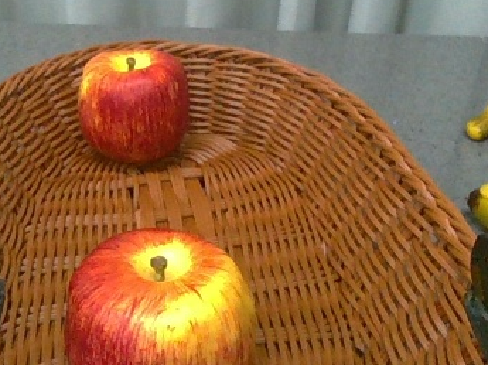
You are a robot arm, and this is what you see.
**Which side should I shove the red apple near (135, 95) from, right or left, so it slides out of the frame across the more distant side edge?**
Left

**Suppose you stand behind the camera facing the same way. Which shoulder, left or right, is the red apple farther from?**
Right

